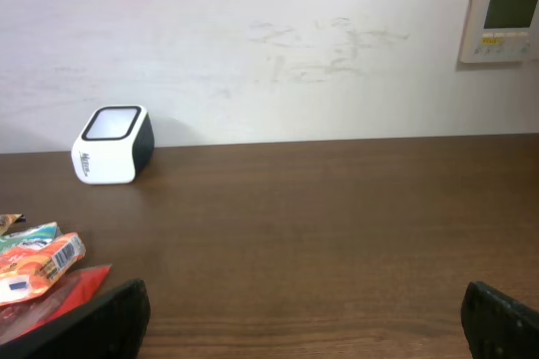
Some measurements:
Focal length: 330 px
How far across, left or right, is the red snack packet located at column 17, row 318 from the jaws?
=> left 0.216 meters
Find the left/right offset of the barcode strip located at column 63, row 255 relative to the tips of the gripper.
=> left 0.211 meters
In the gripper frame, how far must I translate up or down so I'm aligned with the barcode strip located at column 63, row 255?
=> down 0.107 meters
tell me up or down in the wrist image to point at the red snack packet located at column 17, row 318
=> down
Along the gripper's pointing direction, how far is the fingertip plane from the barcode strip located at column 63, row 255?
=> 0.154 meters
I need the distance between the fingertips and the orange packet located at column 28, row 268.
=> 0.262 meters
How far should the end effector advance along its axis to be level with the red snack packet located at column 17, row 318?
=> 0.103 meters
